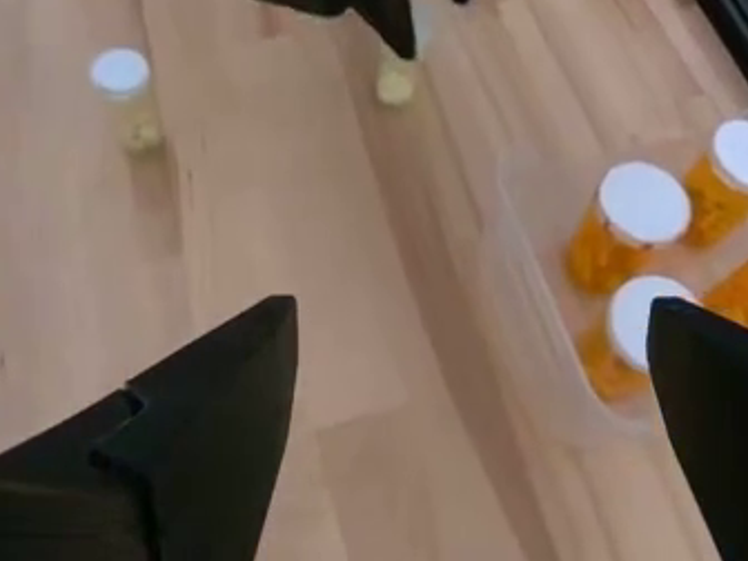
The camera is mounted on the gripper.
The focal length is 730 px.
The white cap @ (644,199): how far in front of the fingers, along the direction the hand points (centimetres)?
22.8 cm

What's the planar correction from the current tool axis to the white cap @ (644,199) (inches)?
3.9 in right and 2.5 in down

